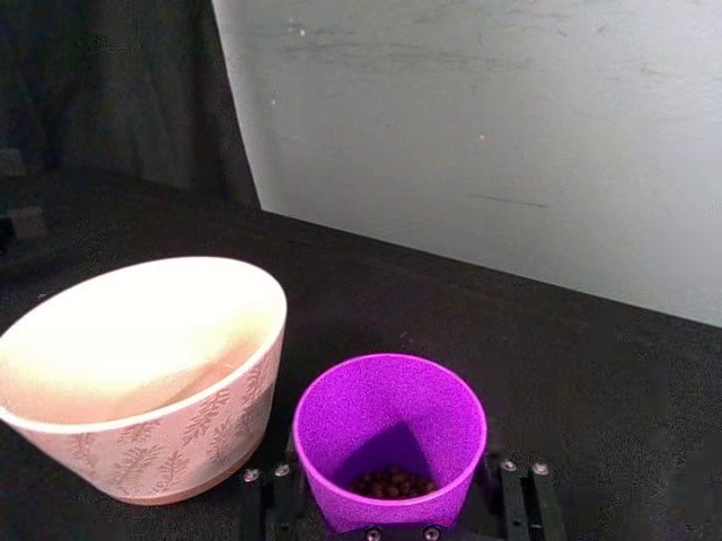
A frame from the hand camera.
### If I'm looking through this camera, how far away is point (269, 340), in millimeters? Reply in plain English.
Point (269, 340) is at a depth of 200 millimeters.

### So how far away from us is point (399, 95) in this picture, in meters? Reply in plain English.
Point (399, 95) lies at roughly 0.690 meters from the camera.

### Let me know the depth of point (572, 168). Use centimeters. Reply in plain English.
The distance from the camera to point (572, 168) is 59.9 centimeters.

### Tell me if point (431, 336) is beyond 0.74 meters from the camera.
no

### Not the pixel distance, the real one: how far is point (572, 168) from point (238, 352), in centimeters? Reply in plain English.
Going straight from point (572, 168) to point (238, 352) covers 52.3 centimeters.

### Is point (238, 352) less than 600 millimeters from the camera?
yes

